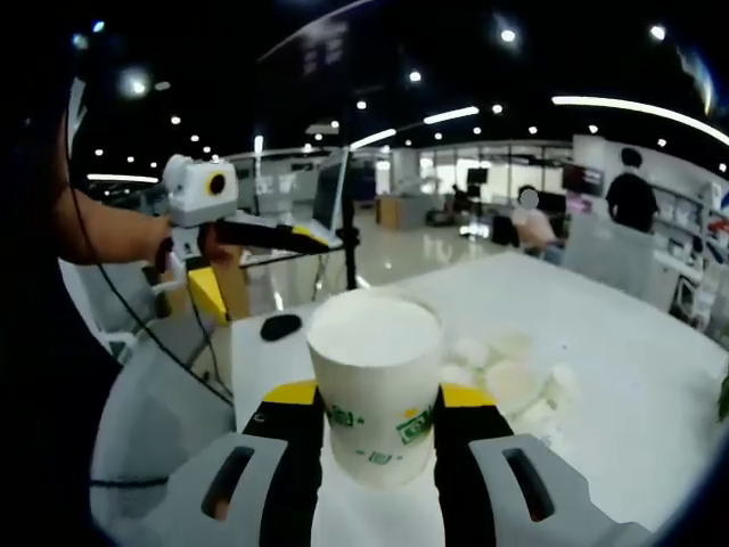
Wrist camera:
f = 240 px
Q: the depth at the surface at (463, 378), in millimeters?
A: 264 mm
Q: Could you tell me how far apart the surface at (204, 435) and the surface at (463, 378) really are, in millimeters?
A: 346 mm
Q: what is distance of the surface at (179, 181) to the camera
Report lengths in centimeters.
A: 17 cm
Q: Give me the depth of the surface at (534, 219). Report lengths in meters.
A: 1.96 m
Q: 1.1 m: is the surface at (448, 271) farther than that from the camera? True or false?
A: false
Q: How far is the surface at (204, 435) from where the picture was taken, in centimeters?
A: 20 cm
